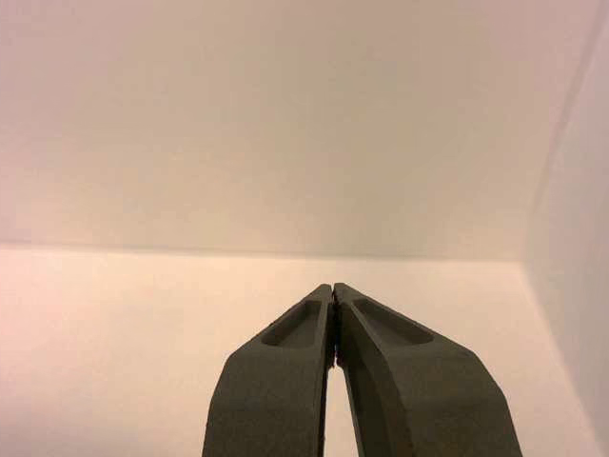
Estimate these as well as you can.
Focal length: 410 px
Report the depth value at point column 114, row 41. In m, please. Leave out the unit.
0.331
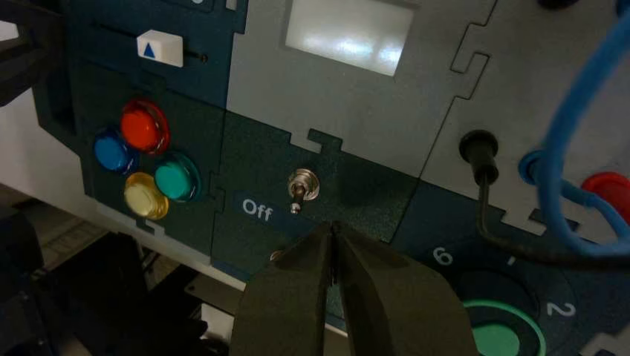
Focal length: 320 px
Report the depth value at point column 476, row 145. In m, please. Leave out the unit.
0.118
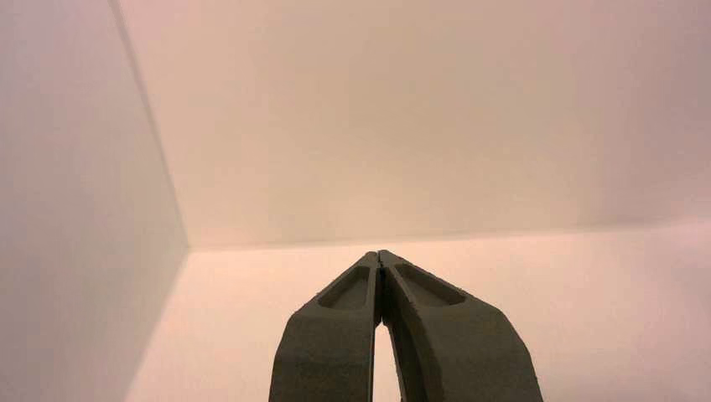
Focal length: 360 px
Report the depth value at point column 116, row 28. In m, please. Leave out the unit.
0.445
